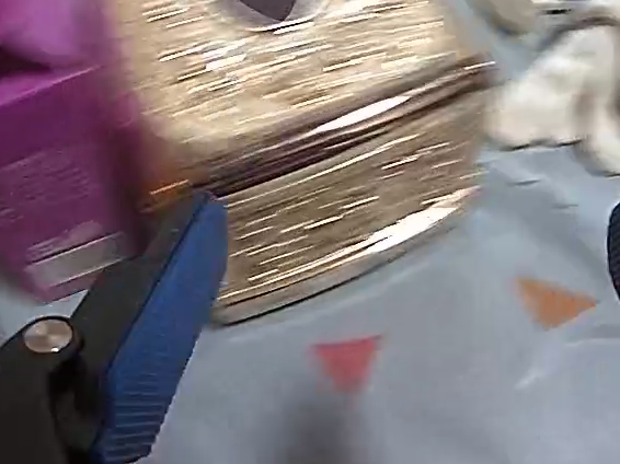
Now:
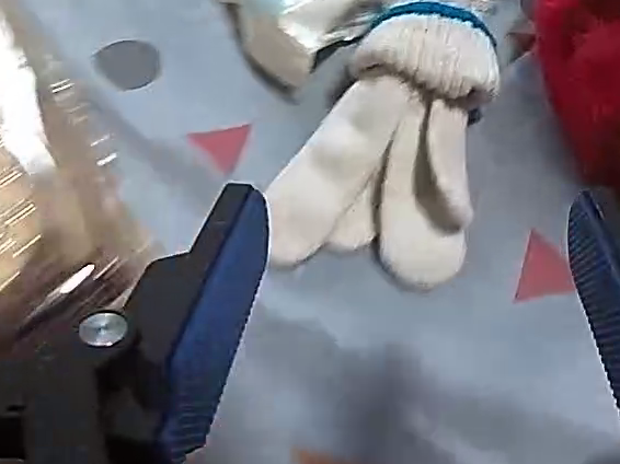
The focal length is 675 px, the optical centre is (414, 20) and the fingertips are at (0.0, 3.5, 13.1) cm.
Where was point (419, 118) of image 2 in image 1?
out of view
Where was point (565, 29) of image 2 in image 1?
out of view
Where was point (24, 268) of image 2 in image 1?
[437, 54]
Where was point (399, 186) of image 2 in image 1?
[605, 102]
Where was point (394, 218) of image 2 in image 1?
[601, 122]
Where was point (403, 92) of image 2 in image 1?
[614, 38]
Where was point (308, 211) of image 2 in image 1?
[539, 110]
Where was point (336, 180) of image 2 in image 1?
[558, 92]
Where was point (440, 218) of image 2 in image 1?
out of view
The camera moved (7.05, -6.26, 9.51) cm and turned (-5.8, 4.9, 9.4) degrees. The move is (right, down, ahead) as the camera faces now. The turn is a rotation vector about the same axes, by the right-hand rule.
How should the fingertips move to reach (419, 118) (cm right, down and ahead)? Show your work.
Match in image 1: out of view, so can't triangulate
Depth ≈ 23.1 cm
Right of the camera = (x - centre x) * depth / focal length = (419 - 414) * 23.1 / 675 = 0.2 cm
Down from the camera = (y - centre y) * depth / focal length = (118 - 20) * 23.1 / 675 = 3.4 cm
From the fingertips = (right, down, depth) - fingertips = (0.2, 3.4, 23.1) - (0.0, 3.5, 13.1) = (0.2, -0.1, 10.0) cm
Between the fingers? no
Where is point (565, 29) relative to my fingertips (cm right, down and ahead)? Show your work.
Match in image 1: out of view, so can't triangulate
Depth ≈ 25.6 cm
Right of the camera = (x - centre x) * depth / focal length = (565 - 414) * 25.6 / 675 = 5.7 cm
Down from the camera = (y - centre y) * depth / focal length = (29 - 20) * 25.6 / 675 = 0.3 cm
From the fingertips = (right, down, depth) - fingertips = (5.7, 0.3, 25.6) - (0.0, 3.5, 13.1) = (5.7, -3.2, 12.5) cm
Between the fingers? no
